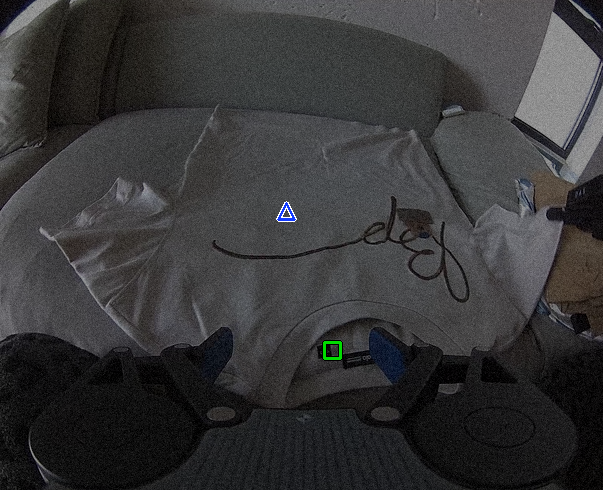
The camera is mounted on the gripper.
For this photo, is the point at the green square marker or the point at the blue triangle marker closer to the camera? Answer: the point at the green square marker
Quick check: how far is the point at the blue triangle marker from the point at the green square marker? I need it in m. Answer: 0.159 m
